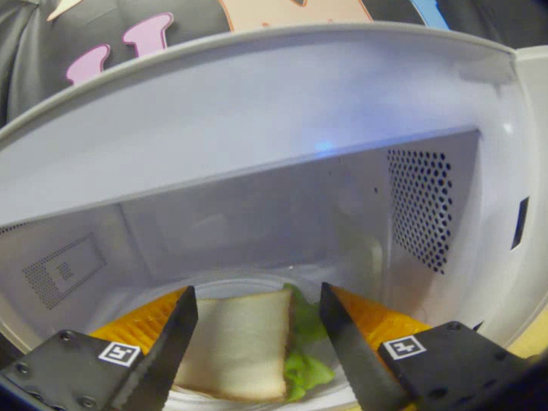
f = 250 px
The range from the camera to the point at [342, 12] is 314mm.
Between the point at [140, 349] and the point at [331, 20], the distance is 541mm.
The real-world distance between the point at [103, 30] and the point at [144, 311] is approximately 633mm.
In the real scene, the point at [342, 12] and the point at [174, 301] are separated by 557mm, point to point.
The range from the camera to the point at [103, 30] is 302mm.
